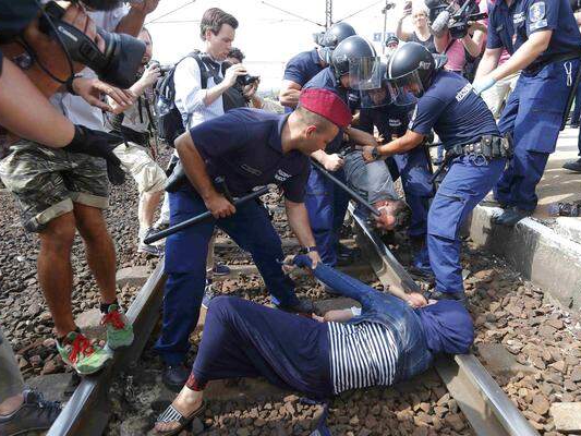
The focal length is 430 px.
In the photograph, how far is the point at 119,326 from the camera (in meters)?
2.54

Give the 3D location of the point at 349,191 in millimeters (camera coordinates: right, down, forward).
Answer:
(496, -226, 3653)

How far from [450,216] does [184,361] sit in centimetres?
225

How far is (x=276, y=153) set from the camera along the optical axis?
2635 millimetres

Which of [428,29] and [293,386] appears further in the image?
[428,29]

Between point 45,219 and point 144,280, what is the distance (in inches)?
59.0

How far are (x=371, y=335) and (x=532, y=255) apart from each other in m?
2.02

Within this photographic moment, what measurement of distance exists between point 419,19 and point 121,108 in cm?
533

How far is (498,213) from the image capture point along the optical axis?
4144 millimetres

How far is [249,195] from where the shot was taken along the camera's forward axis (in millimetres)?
2815

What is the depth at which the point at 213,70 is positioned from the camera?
12.6 ft

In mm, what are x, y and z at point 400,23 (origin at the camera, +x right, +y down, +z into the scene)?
(1752, -3103, 6915)

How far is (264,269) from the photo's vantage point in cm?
304

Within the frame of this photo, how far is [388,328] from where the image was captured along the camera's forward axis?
2423mm

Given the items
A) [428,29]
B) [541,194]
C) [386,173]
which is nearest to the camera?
[386,173]

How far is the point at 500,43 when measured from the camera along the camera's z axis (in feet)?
14.2

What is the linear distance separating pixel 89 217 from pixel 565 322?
10.8 ft

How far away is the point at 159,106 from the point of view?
3975 millimetres

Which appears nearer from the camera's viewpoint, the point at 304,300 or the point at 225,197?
the point at 225,197

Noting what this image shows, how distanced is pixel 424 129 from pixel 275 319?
213 cm

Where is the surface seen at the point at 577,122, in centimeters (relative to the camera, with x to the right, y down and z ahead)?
(538, -179, 825)

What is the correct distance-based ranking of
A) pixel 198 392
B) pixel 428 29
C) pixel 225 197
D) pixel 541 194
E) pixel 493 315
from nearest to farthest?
1. pixel 198 392
2. pixel 225 197
3. pixel 493 315
4. pixel 541 194
5. pixel 428 29

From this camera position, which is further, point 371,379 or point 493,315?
point 493,315
